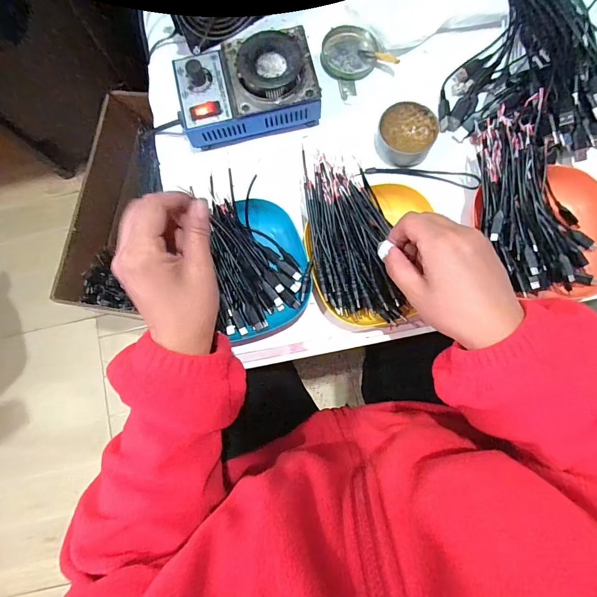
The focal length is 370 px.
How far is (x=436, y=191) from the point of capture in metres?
0.424

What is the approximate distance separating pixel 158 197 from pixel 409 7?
1.296 feet

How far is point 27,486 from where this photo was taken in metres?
0.987

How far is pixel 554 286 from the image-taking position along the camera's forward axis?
37.5 cm

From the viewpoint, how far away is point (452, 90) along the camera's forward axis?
43.0 cm

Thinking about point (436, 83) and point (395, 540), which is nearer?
point (395, 540)

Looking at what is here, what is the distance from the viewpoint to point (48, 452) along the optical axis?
1.007m

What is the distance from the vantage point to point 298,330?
39.3 centimetres

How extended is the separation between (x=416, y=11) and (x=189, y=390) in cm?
49.0

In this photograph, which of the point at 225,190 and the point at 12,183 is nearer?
the point at 225,190

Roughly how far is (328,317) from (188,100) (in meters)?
0.278

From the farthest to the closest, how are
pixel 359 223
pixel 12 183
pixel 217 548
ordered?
pixel 12 183 → pixel 359 223 → pixel 217 548

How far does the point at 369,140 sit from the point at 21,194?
0.957m

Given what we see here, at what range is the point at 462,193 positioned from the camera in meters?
0.410

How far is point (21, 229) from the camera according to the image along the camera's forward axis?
0.966 m

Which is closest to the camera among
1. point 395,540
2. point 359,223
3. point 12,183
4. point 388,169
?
point 395,540

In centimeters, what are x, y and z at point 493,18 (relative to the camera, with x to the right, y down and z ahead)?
(22.6, -32.5, 42.9)

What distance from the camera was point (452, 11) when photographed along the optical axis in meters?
0.433

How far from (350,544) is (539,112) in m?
0.423

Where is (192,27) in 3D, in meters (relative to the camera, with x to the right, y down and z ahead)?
(-0.122, -0.312, 0.426)

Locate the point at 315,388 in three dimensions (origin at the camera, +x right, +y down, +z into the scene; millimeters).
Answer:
(42, 218, 890)

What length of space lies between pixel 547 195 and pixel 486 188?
0.069 meters

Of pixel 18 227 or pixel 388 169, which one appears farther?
pixel 18 227
